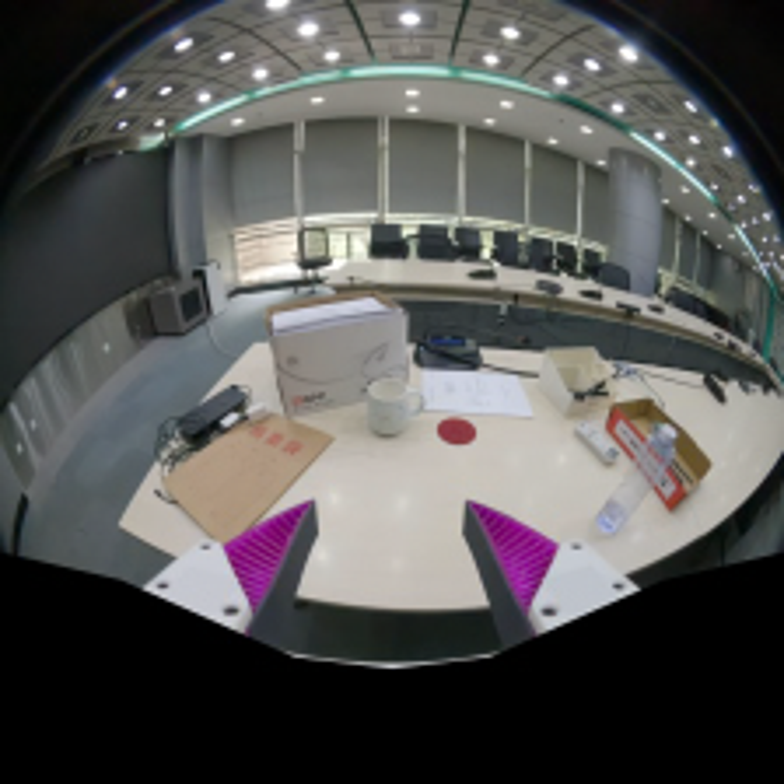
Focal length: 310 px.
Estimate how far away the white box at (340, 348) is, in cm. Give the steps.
Actual size ≈ 29.6 cm
Edge pixels: (277, 362), (404, 336)
Apparent size = sqrt((404 - 277)^2 + (362 - 336)^2) = 130 px
Depth = focal length * actual size / apparent size = 310 * 29.6 / 130 = 70.6 cm
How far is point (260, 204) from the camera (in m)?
4.07
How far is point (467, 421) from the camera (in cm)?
71.0
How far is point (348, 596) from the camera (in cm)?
36.4
